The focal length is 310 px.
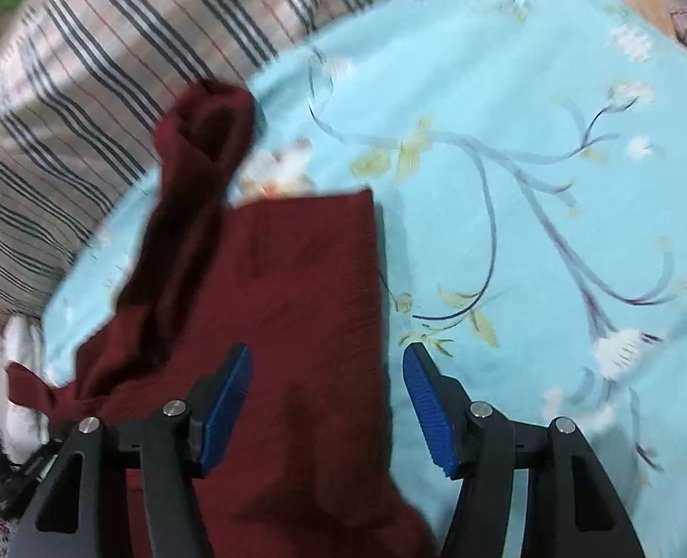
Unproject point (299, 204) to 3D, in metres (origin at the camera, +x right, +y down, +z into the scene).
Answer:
(-0.029, -0.051, 0.204)

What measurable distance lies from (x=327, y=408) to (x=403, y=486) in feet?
0.170

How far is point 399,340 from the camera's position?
144mm

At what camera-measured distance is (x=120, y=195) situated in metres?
0.347

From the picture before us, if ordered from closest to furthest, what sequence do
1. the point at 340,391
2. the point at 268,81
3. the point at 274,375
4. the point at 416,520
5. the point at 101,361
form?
the point at 416,520 → the point at 340,391 → the point at 274,375 → the point at 101,361 → the point at 268,81

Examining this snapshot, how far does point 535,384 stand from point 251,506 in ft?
0.473

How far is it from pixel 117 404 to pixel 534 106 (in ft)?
1.468

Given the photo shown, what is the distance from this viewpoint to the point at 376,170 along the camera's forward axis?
0.646ft

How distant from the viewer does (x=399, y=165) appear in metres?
0.189

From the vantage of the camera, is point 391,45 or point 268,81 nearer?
point 391,45

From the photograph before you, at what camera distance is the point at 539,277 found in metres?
0.120

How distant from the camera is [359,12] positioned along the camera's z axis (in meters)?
0.262

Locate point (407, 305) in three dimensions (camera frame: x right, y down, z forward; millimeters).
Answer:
(32, 13, 149)

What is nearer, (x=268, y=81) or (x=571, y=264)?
(x=571, y=264)

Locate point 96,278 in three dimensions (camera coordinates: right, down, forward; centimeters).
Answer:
(-36.8, 0.2, 35.4)

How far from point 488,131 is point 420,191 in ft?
0.209

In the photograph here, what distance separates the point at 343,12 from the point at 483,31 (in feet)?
0.558

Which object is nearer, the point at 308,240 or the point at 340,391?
the point at 340,391

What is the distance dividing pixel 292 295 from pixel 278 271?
2.2cm

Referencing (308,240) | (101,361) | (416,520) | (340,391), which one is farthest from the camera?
(101,361)

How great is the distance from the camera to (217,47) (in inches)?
10.54

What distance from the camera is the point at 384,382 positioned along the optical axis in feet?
0.446

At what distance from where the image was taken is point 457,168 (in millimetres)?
166
